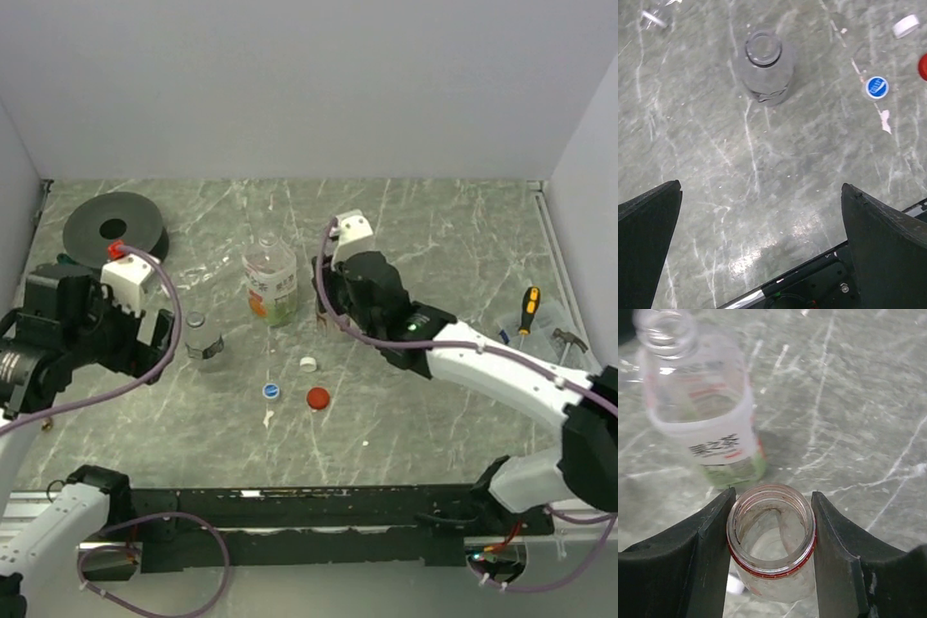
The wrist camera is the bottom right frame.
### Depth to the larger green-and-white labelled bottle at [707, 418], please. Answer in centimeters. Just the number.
19

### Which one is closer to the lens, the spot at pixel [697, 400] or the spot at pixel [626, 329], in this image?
spot at pixel [697, 400]

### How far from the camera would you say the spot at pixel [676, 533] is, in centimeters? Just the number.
9

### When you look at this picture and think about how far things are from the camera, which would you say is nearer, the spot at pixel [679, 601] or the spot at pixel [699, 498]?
spot at pixel [679, 601]

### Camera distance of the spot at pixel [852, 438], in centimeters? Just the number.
36

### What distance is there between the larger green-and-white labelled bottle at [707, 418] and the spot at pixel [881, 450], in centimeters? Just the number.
25

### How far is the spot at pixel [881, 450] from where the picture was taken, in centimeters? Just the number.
35

